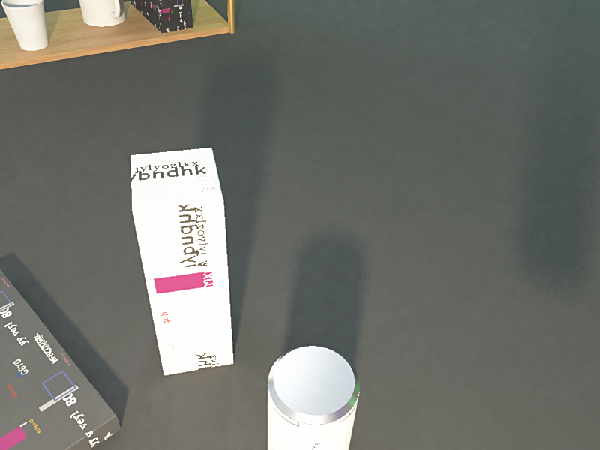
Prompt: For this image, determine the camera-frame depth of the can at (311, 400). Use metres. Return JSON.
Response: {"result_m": 0.398}

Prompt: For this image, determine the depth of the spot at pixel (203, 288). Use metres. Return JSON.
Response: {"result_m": 0.486}

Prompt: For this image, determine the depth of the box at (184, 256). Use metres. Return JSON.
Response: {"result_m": 0.458}

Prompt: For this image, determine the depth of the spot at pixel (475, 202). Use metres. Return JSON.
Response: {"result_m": 0.775}

